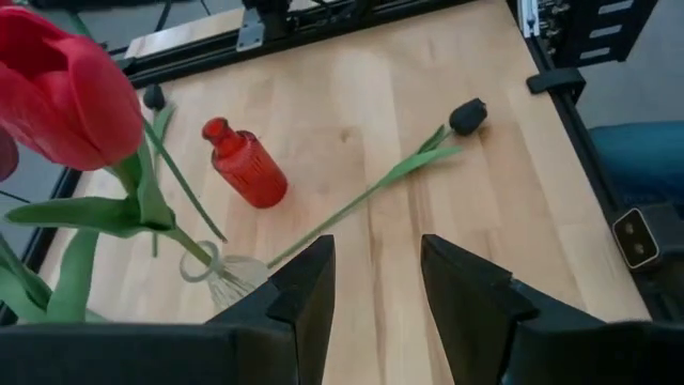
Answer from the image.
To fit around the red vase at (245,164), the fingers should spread 55 millimeters.
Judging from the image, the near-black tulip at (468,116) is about 47 millimeters long.
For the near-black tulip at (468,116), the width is 32 millimeters.
